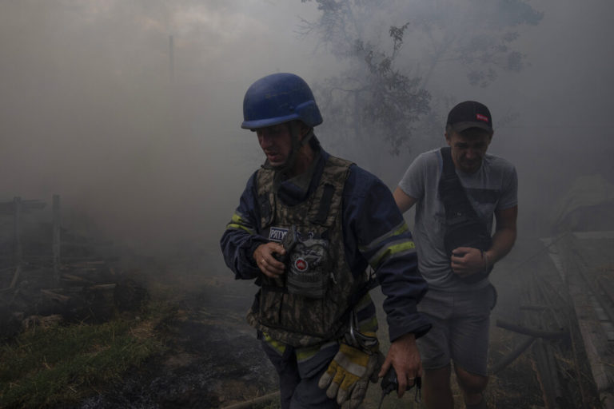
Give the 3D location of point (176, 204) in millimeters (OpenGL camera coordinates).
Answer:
(-4318, 13, -13125)

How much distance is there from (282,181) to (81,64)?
14.2 m

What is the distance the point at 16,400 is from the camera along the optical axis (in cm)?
334

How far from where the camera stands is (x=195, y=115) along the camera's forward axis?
16.2 metres

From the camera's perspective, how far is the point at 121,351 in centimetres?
424

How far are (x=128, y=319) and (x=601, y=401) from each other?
500 cm

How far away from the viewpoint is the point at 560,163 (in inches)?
550

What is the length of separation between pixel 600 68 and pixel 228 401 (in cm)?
1745

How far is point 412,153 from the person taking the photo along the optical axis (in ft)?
35.4

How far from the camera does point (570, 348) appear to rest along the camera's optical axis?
156 inches

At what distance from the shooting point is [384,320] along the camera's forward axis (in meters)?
6.02

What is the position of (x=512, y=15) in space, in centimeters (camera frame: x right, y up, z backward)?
(547, 503, -1056)

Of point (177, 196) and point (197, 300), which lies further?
point (177, 196)

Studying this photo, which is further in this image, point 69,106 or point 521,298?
point 69,106

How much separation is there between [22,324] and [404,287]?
500 cm

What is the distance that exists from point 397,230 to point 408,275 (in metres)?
0.20

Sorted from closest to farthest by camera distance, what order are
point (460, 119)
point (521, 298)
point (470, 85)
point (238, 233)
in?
1. point (238, 233)
2. point (460, 119)
3. point (521, 298)
4. point (470, 85)

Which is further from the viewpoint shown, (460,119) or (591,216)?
(591,216)

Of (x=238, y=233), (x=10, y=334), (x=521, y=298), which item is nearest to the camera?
(x=238, y=233)

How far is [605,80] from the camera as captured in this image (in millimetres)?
14719

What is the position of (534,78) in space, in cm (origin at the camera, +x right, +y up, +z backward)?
(828, 458, -1446)

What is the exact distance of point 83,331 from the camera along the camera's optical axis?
474cm

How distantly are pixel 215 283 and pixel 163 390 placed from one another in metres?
3.70
